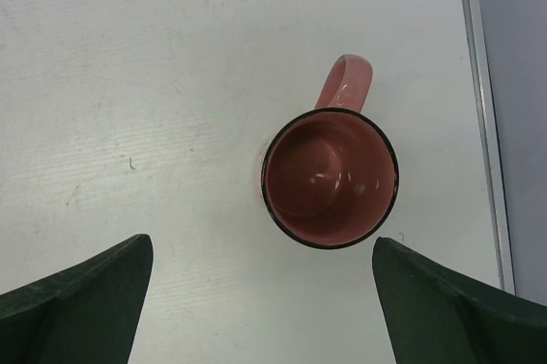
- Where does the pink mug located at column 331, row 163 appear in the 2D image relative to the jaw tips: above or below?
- Above
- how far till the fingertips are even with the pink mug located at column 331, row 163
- Approximately 0.163 metres
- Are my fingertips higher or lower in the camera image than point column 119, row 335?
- Higher
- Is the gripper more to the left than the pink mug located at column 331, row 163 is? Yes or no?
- Yes
